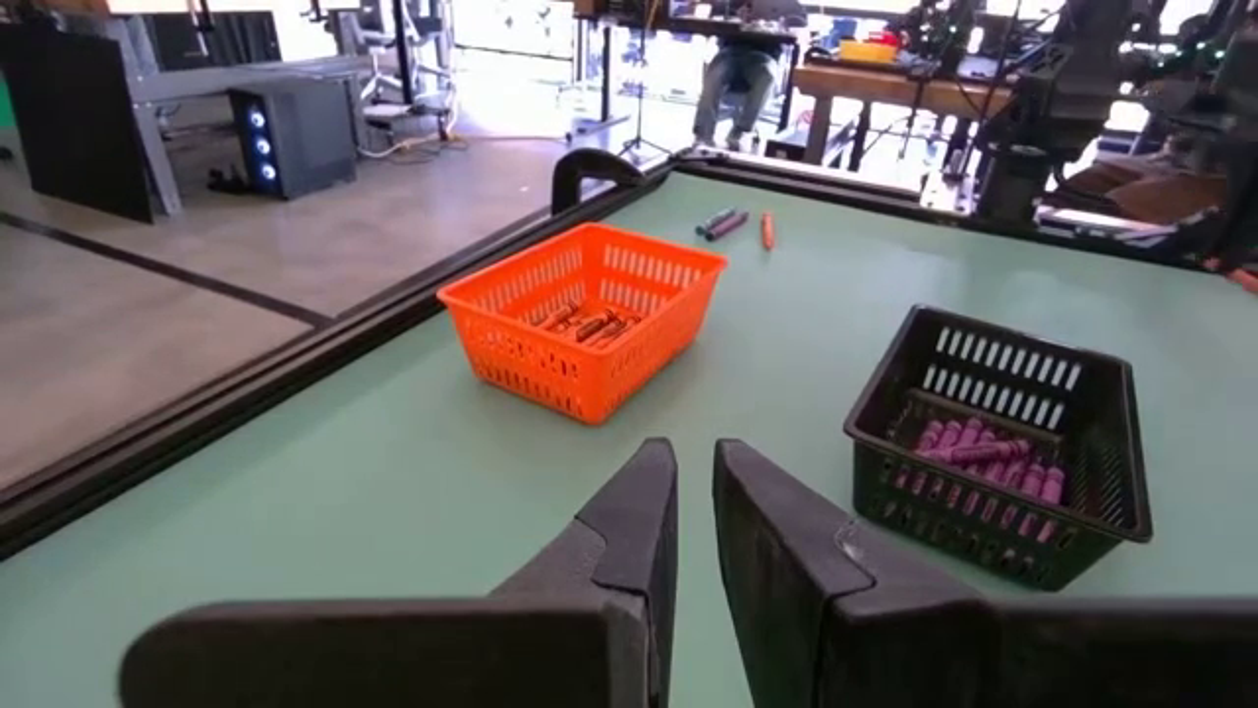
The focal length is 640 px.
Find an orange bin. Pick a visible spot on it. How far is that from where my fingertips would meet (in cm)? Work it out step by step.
Where the fingertips would meet: at (694, 470), depth ≈ 11.0 cm
Orange bin: at (600, 266), depth ≈ 47.3 cm
Forward = object depth - fingertip depth = 47.3 - 11.0 = 36.3 cm
Right of the fingertips ≈ -3.6 cm
Down from the fingertips ≈ -8.8 cm
Distance = sqrt(forward^2 + right^2 + down^2) = sqrt(36.3^2 + (-3.6)^2 + (-8.8)^2) = 37.5 cm
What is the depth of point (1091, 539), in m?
0.247
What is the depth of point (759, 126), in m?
3.376
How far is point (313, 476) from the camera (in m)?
0.309
